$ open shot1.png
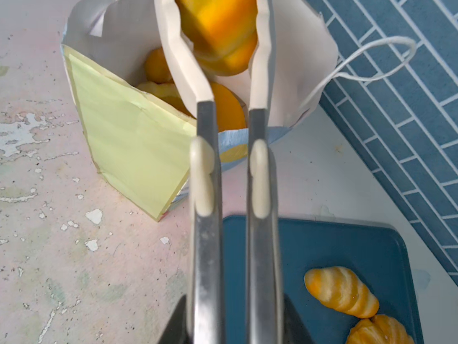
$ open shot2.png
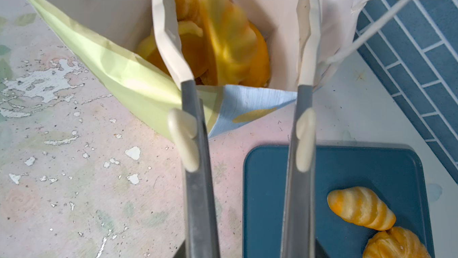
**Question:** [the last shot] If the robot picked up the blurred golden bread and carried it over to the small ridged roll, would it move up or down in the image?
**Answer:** Down.

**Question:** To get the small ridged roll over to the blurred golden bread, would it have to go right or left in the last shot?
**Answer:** Left.

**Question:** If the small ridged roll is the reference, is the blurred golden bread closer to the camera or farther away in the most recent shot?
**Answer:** Closer.

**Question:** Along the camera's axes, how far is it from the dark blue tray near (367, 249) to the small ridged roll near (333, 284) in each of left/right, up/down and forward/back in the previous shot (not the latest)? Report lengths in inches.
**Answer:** 3.7 inches to the left, 0.8 inches down, 3.6 inches back.

